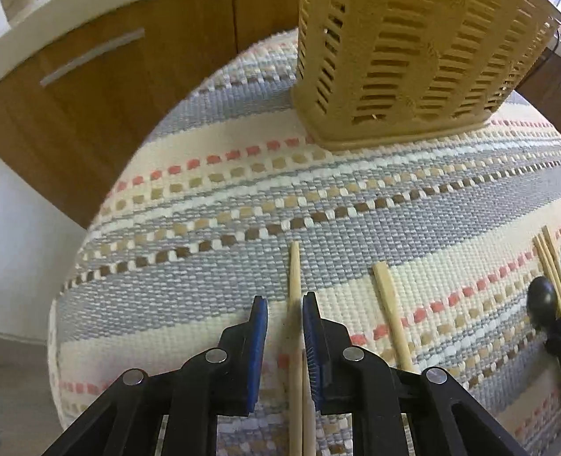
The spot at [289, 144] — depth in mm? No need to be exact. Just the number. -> 168
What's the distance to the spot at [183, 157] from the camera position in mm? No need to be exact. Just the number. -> 164
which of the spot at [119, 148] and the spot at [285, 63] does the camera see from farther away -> spot at [119, 148]
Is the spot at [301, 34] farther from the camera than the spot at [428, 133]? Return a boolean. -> False
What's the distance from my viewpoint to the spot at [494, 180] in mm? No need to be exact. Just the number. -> 165
